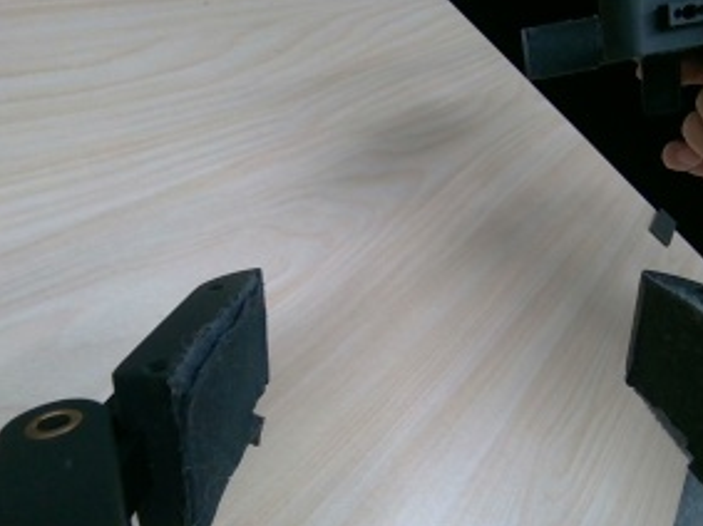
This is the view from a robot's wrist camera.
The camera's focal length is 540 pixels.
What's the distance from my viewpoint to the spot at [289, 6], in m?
0.369 m.
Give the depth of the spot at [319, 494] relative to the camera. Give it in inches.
7.9 in.
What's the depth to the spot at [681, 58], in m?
0.240 m.
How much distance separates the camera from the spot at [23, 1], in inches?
10.7 in.
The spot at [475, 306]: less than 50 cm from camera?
Yes.
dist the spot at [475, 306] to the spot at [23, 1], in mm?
267 mm.
